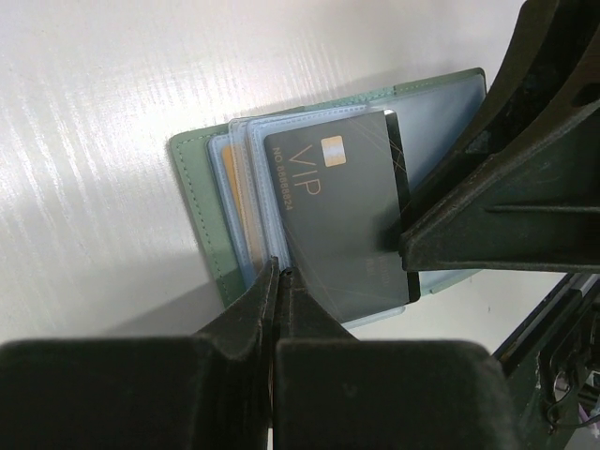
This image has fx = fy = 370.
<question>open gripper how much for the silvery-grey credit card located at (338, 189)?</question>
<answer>around 5 centimeters</answer>
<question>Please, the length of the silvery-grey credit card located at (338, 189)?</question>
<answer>around 8 centimeters</answer>
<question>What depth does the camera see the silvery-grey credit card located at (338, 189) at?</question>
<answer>around 14 centimeters</answer>
